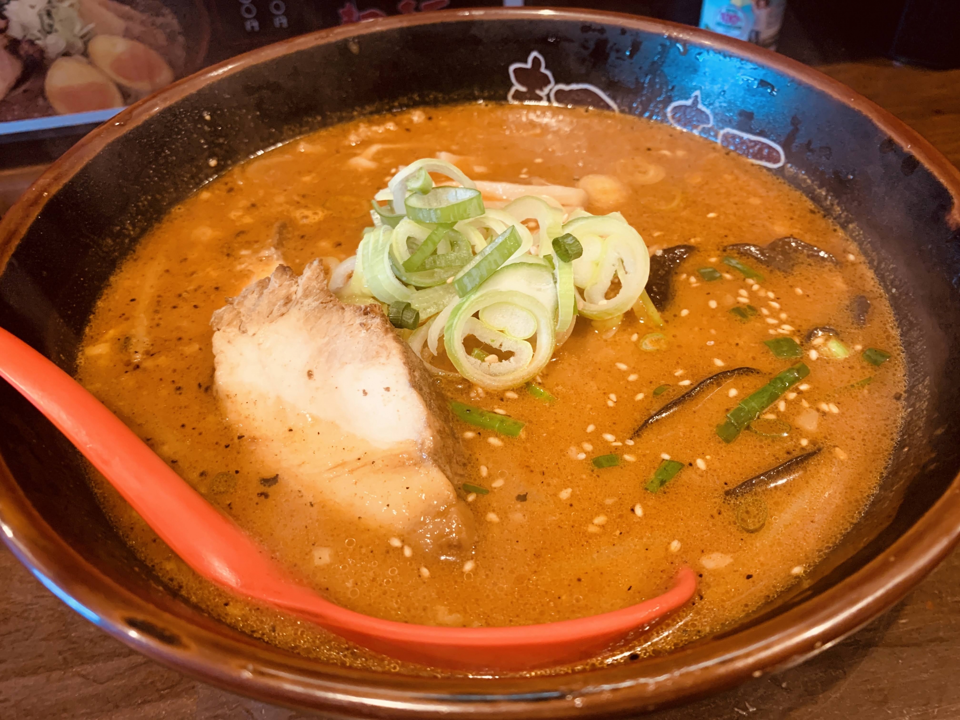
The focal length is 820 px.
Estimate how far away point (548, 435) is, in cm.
17.2
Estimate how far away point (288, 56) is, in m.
0.23
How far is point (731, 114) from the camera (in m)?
0.24
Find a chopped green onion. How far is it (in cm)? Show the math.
Pixel: (759, 401)
Opposite edges: (719, 435), (804, 365)
Apparent size = sqrt((804 - 719)^2 + (435 - 365)^2) = 110 px
Actual size ≈ 2.3 cm
Distance from the camera = focal length * actual size / apparent size = 820 * 2.3 / 110 = 17.1 cm
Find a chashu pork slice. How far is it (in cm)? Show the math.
Pixel: (341, 407)
Opposite edges: (240, 295), (468, 548)
Apparent size = sqrt((468 - 240)^2 + (548 - 295)^2) = 341 px
Actual size ≈ 6.8 cm
Distance from the camera = focal length * actual size / apparent size = 820 * 6.8 / 341 = 16.4 cm
